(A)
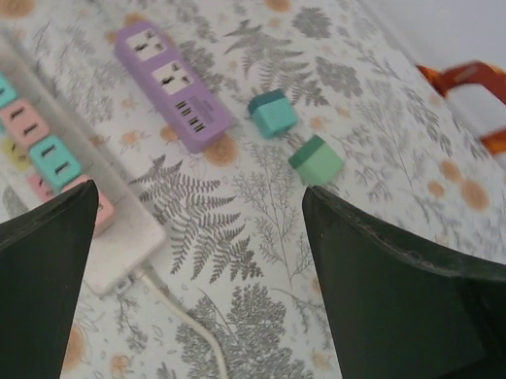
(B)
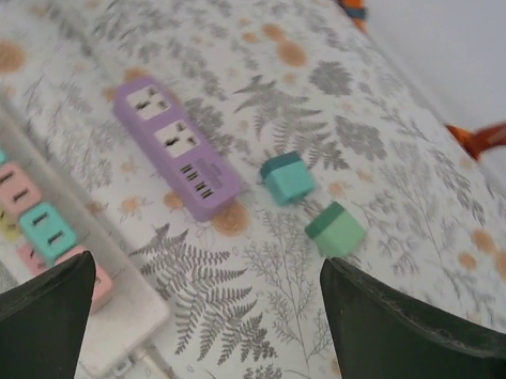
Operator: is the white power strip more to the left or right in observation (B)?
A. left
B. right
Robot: A
